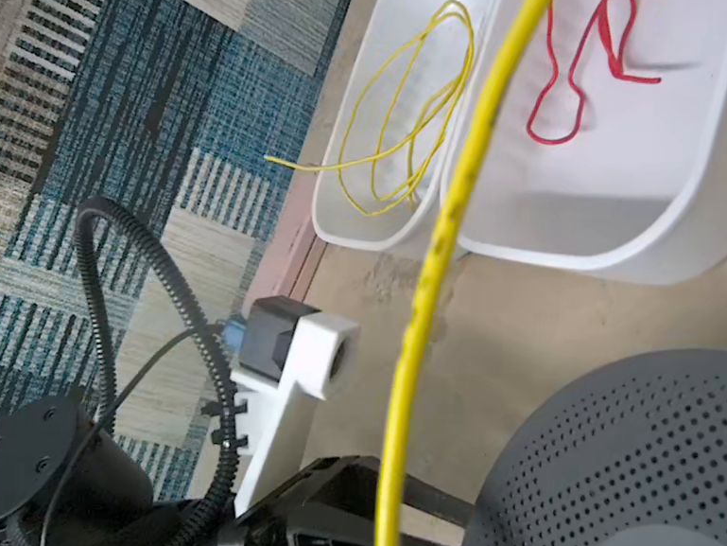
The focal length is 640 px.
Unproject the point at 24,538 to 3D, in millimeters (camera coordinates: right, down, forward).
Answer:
(-128, 93, 247)

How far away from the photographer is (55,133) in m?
0.68

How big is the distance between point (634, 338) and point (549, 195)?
107 millimetres

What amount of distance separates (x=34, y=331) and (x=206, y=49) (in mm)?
353

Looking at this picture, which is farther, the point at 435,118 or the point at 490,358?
the point at 435,118

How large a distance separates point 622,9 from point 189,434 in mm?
651

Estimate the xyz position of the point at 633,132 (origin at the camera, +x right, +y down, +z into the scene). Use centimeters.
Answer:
(15.1, -7.4, 35.1)

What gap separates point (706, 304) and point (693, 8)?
0.15 metres

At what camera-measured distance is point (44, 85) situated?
2.196 feet

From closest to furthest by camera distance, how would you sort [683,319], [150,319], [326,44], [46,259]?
[683,319] < [46,259] < [150,319] < [326,44]

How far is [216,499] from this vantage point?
276 millimetres

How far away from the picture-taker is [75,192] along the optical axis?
69.7 cm

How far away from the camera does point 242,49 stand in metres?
0.77

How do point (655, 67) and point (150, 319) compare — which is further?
point (150, 319)

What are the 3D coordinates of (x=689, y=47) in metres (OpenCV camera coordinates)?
(0.174, -0.113, 0.334)

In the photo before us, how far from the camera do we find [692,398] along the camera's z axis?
220mm

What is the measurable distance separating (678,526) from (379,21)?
431 mm

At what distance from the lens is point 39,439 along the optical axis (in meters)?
0.27

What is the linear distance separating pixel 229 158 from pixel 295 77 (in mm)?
132

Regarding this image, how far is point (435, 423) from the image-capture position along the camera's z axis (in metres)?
0.42

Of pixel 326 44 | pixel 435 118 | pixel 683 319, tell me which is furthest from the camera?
pixel 326 44

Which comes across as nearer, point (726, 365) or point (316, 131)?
point (726, 365)

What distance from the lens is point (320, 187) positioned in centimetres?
51.7
